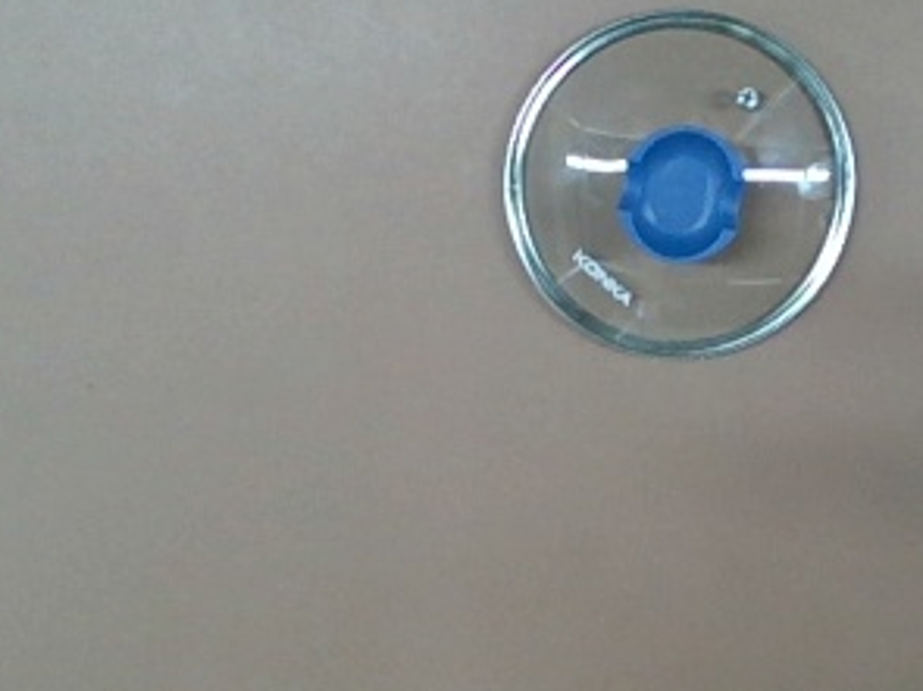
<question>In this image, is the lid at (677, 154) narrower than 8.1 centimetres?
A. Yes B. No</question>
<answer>B. No</answer>
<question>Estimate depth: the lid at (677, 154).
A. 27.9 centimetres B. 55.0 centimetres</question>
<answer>B. 55.0 centimetres</answer>
